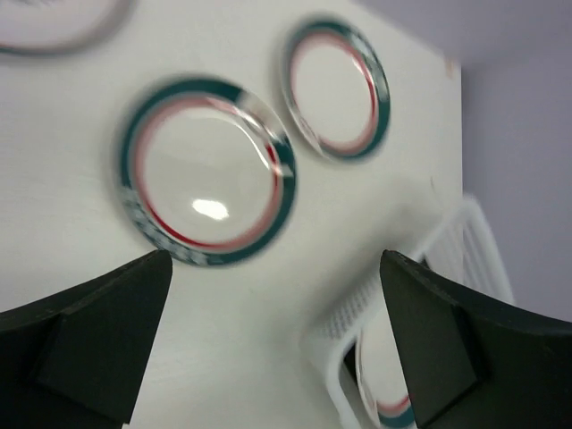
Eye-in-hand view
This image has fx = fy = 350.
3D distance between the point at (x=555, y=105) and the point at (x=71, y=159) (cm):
73.6
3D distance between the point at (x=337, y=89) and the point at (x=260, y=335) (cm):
34.0
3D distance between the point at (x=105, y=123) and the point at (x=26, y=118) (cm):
5.8
